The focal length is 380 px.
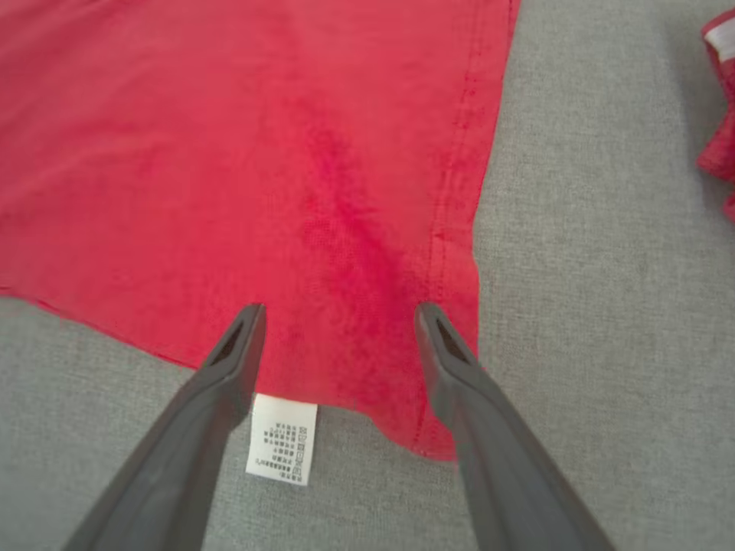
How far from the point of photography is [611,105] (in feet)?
0.577

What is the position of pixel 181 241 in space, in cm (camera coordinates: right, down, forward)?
(-8.6, -1.6, 16.8)

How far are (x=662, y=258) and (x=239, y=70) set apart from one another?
21.8cm

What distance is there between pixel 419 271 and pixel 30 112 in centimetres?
24.0

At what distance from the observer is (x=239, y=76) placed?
194 millimetres

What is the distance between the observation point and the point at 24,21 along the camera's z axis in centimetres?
22.2

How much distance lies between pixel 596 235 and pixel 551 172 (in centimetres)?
3.3

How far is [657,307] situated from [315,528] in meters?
0.156

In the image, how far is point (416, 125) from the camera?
175 mm

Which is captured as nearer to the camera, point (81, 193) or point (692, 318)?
point (692, 318)

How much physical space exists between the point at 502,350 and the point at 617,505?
0.216 feet

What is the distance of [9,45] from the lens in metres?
0.214

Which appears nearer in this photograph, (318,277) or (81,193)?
(318,277)

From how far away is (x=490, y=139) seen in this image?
0.554 feet

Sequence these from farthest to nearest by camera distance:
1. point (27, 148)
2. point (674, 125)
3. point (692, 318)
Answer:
1. point (27, 148)
2. point (674, 125)
3. point (692, 318)

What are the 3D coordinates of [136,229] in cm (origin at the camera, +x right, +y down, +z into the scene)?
(-10.9, -2.2, 17.2)

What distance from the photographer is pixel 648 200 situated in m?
0.158

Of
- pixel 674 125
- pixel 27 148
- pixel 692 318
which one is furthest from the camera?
pixel 27 148

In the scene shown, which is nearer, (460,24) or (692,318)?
(692,318)

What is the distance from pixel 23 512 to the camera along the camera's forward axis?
0.154 meters

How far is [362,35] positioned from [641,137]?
14.6cm

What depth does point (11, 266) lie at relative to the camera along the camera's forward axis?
0.172 metres

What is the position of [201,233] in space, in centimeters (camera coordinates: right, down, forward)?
(-7.6, -1.9, 16.8)
